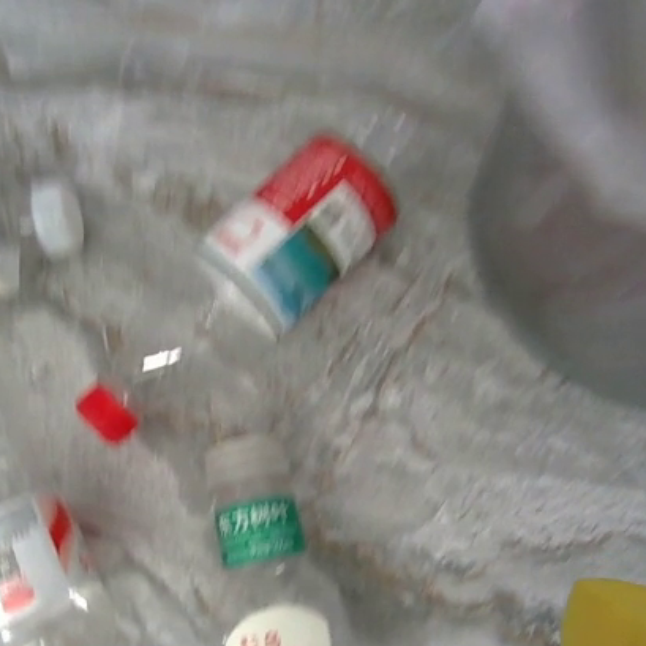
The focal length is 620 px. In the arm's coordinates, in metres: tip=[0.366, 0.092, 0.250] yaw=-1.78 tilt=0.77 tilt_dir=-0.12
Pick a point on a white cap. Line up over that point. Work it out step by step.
White cap: pixel (56, 214)
Going straight down, the gripper lands at: (298, 594)
Offset right in the image: about -0.124 m
Offset up in the image: about 0.201 m
Image right, in the arm's axes = (cos(yaw), sin(yaw)) = (cos(-1.78), sin(-1.78)) = (-0.208, -0.978)
Image up, in the arm's axes = (-sin(yaw), cos(yaw)) = (0.978, -0.208)
Move = offset right * image right + offset up * image up = -0.124 * (-0.208, -0.978) + 0.201 * (0.978, -0.208) = (0.222, 0.079) m
Target = tip + move = (0.366, 0.092) + (0.222, 0.079) = (0.588, 0.171) m
Length of the move = sqrt(0.222^2 + 0.079^2) = 0.236 m
Lined up before moving (within 0.02 m)? 0.236 >= 0.02, so no
